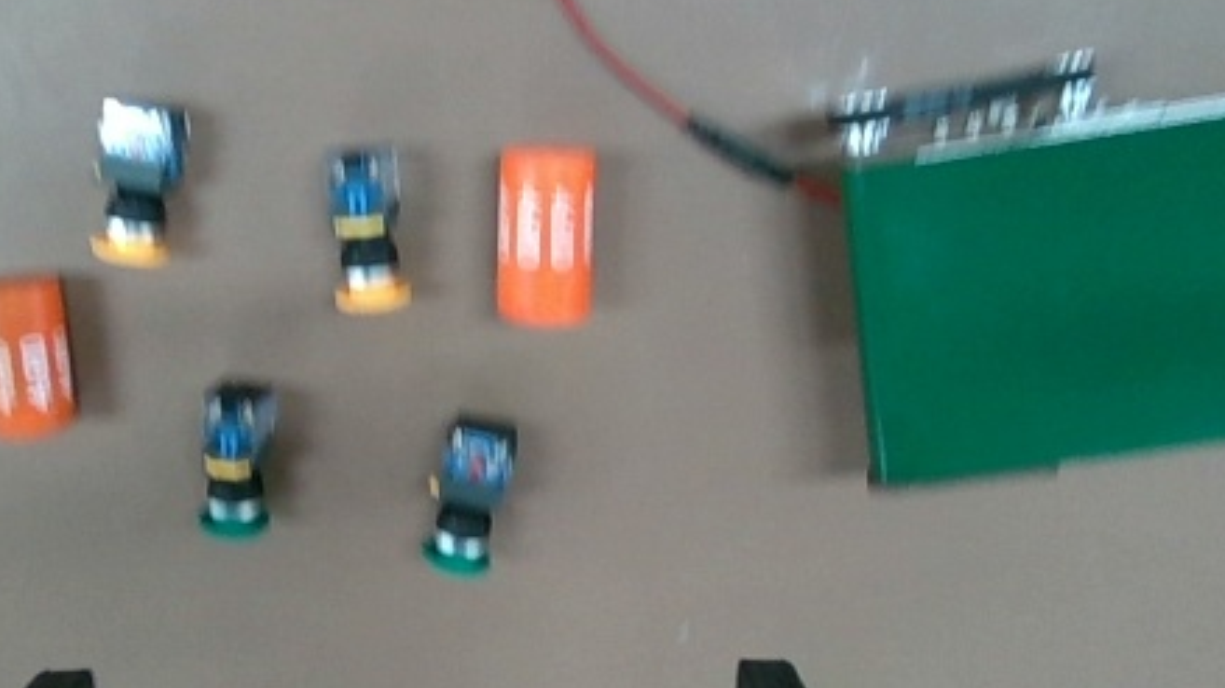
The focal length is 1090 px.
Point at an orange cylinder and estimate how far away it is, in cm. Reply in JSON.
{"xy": [543, 185], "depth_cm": 50.2}
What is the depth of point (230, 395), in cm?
56.2
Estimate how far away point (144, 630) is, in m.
0.620
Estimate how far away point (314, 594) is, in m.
0.606
